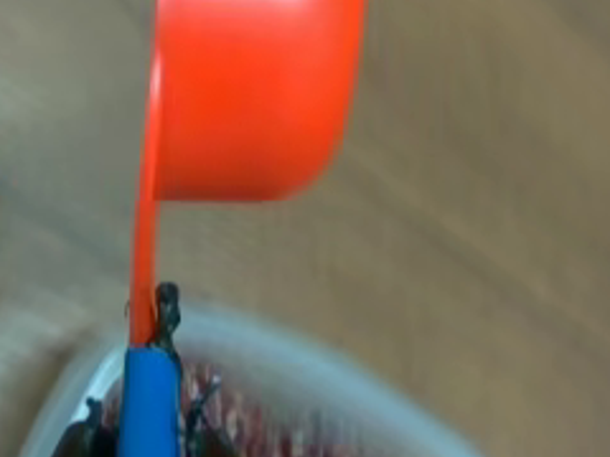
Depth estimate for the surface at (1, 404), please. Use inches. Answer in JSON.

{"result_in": 10.5}

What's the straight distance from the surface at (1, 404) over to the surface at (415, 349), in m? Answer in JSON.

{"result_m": 0.176}

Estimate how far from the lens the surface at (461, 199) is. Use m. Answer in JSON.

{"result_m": 0.396}

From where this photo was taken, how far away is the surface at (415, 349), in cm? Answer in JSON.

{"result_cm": 36.5}

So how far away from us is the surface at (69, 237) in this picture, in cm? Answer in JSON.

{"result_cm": 28.8}

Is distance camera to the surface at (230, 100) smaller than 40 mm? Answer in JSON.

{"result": false}

